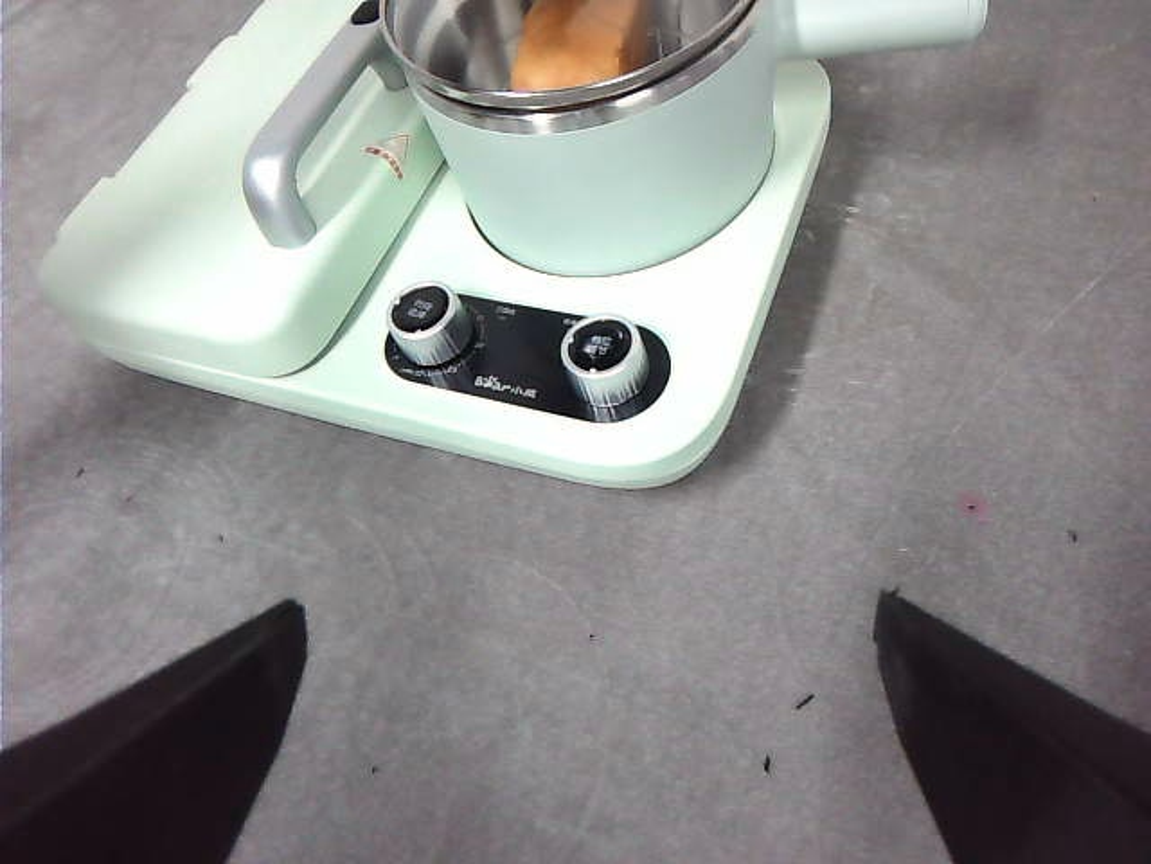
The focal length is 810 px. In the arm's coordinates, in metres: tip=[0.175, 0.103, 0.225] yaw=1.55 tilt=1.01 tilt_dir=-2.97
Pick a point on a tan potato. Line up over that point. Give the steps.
Tan potato: at (579, 45)
Going straight down, the gripper lands at: (752, 845)
Offset right in the picture: about -0.022 m
Offset up in the picture: about 0.264 m
Picture right, in the arm's axes = (cos(yaw), sin(yaw)) = (cos(1.55), sin(1.55)) = (0.021, 1.000)
Picture up, in the arm's axes = (-sin(yaw), cos(yaw)) = (-1.000, 0.021)
Move = offset right * picture right + offset up * picture up = -0.022 * (0.021, 1.000) + 0.264 * (-1.000, 0.021) = (-0.264, -0.016) m
Target = tip + move = (0.175, 0.103) + (-0.264, -0.016) = (-0.089, 0.087) m
Distance to move = sqrt((-0.264)^2 + (-0.016)^2) = 0.264 m
Lined up before the move (within 0.02 m)? 0.264 >= 0.02, so no
